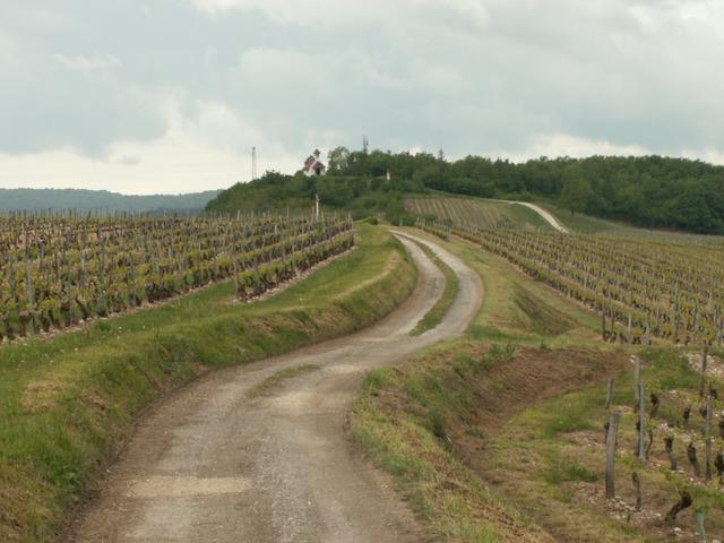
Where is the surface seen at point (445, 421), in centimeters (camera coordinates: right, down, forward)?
(282, 509, 2839)

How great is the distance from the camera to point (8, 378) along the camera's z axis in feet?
74.7

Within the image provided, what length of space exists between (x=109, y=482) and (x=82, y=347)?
12.1 m

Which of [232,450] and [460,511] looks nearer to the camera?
[460,511]

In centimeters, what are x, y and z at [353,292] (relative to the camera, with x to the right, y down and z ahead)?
(-50, 123, 4919)

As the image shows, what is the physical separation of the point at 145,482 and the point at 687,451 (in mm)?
18450

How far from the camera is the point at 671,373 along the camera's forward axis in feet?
129

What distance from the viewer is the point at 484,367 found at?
122 ft

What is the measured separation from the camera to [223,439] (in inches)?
810

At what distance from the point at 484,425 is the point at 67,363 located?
51.2ft

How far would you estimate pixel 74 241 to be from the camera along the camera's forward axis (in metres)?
59.8

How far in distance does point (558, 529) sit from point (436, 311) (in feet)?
106

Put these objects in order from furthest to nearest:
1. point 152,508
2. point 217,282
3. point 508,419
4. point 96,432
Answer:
point 217,282
point 508,419
point 96,432
point 152,508

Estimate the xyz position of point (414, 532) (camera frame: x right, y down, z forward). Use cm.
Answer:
(94, 465, 1491)

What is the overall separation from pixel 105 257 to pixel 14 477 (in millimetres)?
38436

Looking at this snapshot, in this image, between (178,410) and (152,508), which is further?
(178,410)

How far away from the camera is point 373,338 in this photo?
41344 mm

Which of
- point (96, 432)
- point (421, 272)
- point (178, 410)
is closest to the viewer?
point (96, 432)

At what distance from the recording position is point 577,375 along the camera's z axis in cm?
3991

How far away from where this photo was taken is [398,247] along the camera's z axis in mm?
79750

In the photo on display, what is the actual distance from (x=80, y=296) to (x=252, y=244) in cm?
2603

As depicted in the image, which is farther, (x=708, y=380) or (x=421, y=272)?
(x=421, y=272)

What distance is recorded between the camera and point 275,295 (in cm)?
5031
